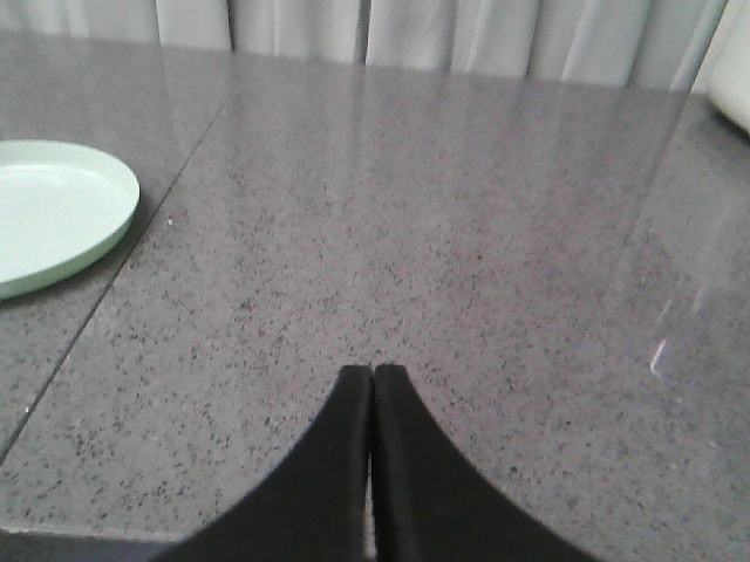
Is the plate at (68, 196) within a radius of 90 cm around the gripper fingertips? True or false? true
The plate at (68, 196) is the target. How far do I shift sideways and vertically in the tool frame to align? left by 22.3 cm / down by 3.9 cm
